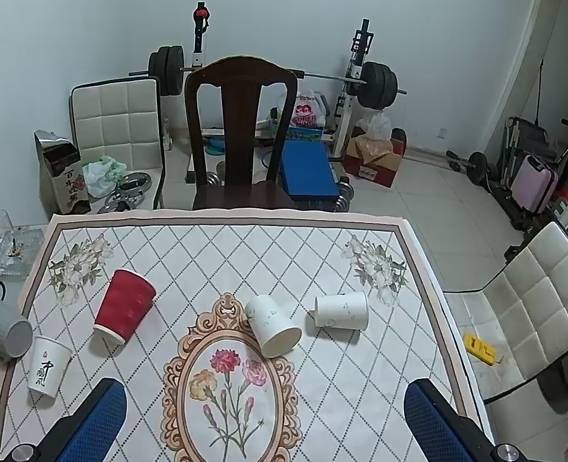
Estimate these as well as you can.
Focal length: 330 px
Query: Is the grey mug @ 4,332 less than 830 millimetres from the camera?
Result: Yes.
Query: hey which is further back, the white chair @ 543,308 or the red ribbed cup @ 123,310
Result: That's the white chair.
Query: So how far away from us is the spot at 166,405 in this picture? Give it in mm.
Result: Approximately 421 millimetres.
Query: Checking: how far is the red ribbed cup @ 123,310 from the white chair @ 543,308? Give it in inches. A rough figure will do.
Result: About 45 inches.
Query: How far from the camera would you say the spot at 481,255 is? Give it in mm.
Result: Depth: 1916 millimetres.
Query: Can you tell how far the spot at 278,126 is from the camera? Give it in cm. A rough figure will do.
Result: Estimated at 127 centimetres.
